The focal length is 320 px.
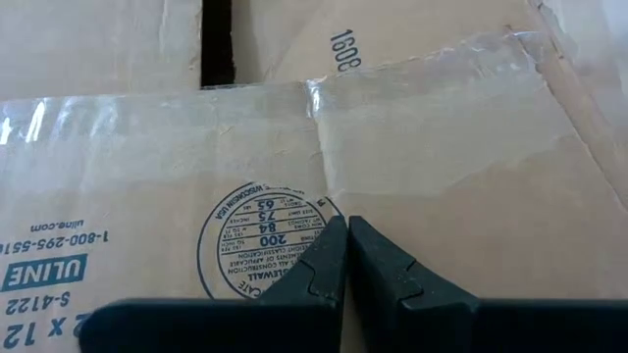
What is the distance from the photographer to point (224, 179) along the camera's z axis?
127 mm

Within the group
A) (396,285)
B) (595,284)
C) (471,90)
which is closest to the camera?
(396,285)

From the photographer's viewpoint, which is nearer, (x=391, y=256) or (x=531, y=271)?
(x=391, y=256)

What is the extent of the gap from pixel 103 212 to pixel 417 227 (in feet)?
0.393

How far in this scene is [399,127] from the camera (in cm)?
13.8

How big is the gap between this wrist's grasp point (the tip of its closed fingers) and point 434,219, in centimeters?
3.6

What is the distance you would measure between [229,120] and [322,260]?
9.2cm

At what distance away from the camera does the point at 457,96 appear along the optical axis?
0.144 m

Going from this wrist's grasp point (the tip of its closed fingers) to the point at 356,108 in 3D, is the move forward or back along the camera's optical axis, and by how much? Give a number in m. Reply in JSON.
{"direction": "forward", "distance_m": 0.034}

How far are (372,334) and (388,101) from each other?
0.101 meters

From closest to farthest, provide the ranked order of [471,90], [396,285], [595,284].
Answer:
[396,285] → [595,284] → [471,90]

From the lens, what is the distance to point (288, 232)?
0.117 m

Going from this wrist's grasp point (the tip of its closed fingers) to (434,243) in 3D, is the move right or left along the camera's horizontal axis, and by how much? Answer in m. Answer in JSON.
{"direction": "right", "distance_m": 0.033}

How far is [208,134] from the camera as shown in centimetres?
13.9

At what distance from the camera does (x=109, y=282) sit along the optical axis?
110 millimetres

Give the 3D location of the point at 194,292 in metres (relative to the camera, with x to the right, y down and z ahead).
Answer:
(-0.041, 0.038, 0.108)

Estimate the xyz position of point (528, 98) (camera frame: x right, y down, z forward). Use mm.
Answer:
(94, -36, 140)

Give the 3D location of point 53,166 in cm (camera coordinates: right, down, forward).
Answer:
(-11.0, -0.6, 13.2)

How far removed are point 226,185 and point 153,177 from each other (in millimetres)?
30

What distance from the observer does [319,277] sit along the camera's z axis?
6.5 cm

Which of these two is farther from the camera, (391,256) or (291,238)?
(291,238)

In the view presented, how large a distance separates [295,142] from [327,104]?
2.5cm

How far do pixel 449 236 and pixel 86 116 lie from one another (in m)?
0.164

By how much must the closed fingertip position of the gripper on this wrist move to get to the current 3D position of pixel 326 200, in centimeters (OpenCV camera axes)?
(-0.6, -1.1, 1.4)

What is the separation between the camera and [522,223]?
0.384 feet

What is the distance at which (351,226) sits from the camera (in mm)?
98
